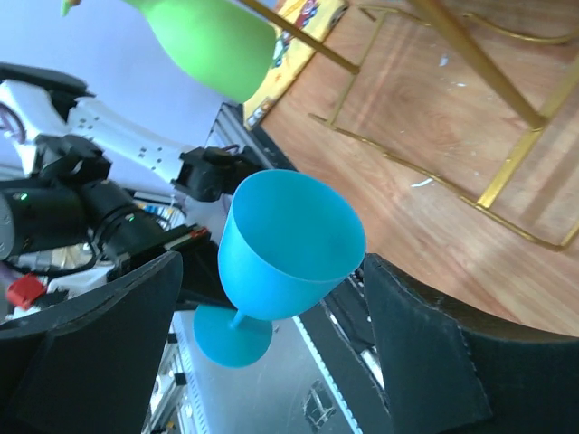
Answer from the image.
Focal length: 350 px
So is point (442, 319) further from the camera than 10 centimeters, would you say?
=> No.
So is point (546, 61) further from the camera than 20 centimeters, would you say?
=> Yes.
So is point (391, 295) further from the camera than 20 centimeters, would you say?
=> No.
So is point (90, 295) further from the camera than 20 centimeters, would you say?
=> No.
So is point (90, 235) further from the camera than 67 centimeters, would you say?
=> No.
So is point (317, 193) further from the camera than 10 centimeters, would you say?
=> Yes.
